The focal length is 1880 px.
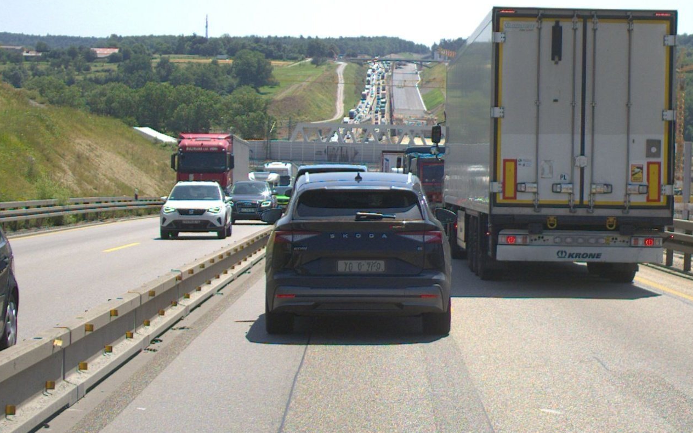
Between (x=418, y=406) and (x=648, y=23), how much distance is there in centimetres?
1418

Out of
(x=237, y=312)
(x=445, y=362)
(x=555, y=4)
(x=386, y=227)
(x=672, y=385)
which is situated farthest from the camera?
(x=555, y=4)

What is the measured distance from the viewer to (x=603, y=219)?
26.0 meters

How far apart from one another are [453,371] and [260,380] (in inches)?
68.7

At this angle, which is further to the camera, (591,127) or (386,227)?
(591,127)

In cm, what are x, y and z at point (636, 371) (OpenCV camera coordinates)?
(235, 125, 1517)

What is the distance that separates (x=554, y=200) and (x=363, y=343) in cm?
888

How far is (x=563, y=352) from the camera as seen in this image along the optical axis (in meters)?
16.8

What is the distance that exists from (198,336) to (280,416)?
6052 mm

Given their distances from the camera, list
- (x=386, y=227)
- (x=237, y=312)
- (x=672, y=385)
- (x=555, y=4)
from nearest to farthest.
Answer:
(x=672, y=385) → (x=386, y=227) → (x=237, y=312) → (x=555, y=4)

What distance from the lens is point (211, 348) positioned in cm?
1696

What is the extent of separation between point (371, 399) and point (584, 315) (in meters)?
8.44

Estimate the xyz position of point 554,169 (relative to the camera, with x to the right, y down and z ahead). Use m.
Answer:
(2.87, -0.64, 25.91)

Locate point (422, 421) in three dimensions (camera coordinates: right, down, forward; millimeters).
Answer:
(489, 1308, 12024)

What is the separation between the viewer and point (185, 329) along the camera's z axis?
18.8 m

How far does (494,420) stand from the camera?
473 inches

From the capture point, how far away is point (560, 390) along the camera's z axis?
45.3 feet

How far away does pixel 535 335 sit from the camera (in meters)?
18.7

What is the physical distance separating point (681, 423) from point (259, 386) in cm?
338

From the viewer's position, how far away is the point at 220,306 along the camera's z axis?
2250cm

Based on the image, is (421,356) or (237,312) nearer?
(421,356)

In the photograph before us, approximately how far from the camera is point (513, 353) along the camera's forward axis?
54.9 feet

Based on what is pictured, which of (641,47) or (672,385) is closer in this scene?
(672,385)
